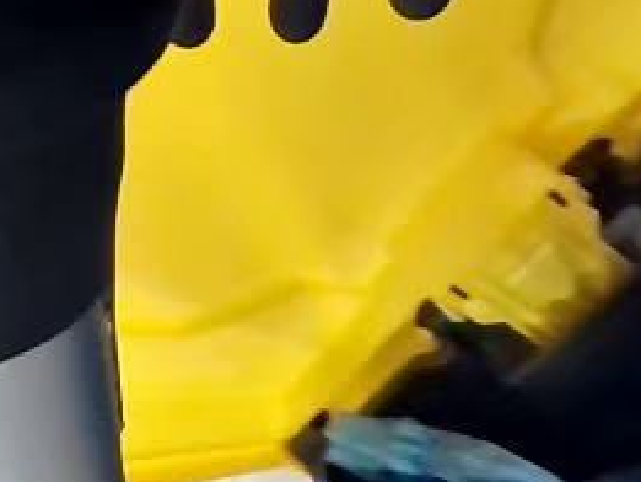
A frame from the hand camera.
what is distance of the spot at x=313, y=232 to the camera It's about 0.386 metres away.
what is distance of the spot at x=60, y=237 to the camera It's about 0.058 metres away.
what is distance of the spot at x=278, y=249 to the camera It's about 0.378 metres away.
